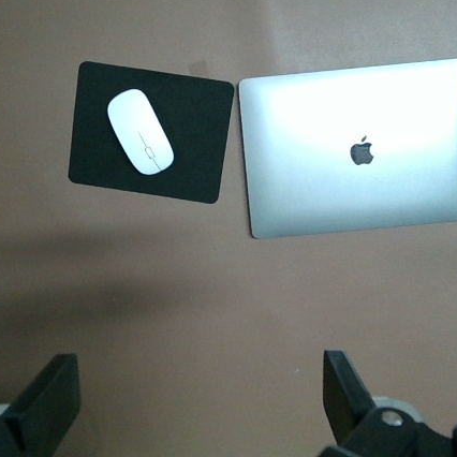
1. how much further forward from the fingertips to the silver-grey laptop @ [363, 148]
(in mm) A rough figure will do. Tell me briefly.
390 millimetres more.
2. What lateral offset separates the silver-grey laptop @ [363, 148] from the gripper's fingertips? (in mm) A rough figure will do. Tell me briefly.
It comes to 184 millimetres right.
